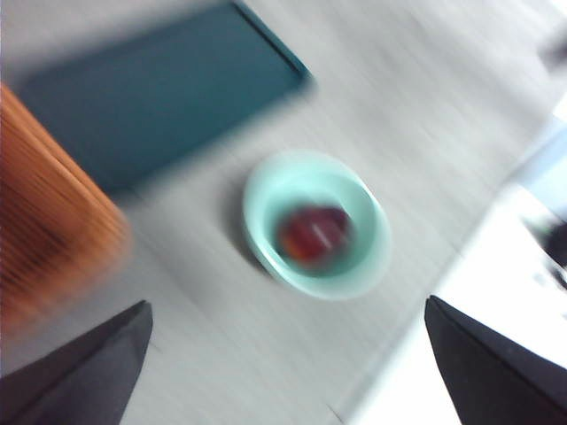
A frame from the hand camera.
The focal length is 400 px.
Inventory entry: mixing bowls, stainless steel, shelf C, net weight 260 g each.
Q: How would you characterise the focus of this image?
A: The image is noticeably blurred.
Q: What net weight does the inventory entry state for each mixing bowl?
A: 260 g
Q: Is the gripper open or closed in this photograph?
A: The gripper is open.
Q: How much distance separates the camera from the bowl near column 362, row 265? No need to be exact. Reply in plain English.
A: Its depth is about 35 cm.
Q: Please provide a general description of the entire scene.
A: The photograph shows a grey surface viewed from above at an angle, with a pale green bowl holding a dark red, rounded object near the centre. A flat, dark teal rectangular item lies towards the upper left, and part of an orange-brown container is visible at the left edge. Two dark gripper fingers extend into view from the lower corners, and a white area appears at the right.
